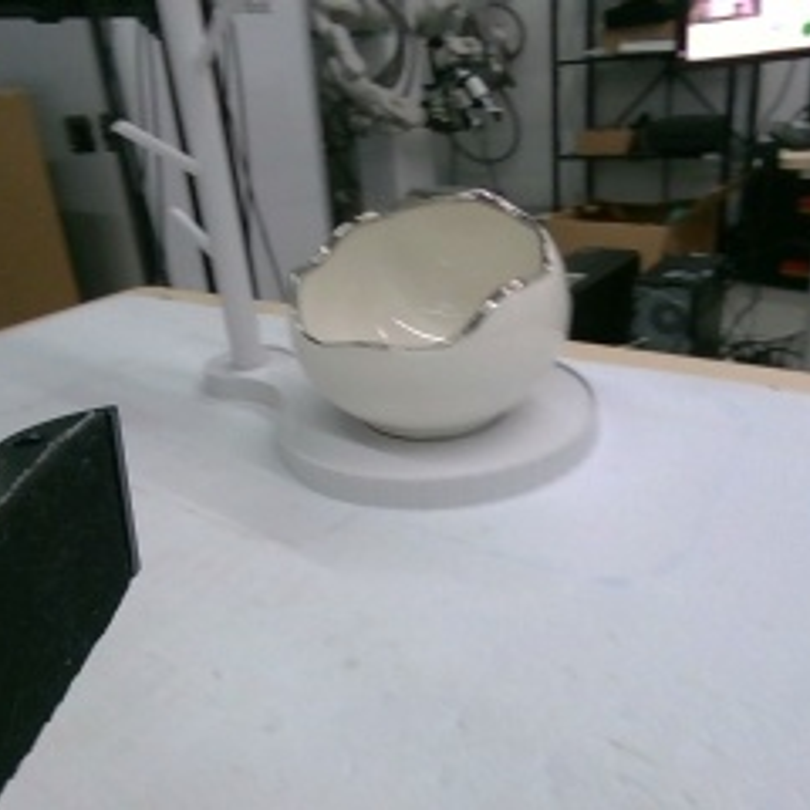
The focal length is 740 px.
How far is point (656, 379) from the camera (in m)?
0.427
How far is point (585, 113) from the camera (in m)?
3.342
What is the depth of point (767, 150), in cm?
240.1
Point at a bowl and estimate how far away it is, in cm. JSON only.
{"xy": [433, 295], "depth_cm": 39.9}
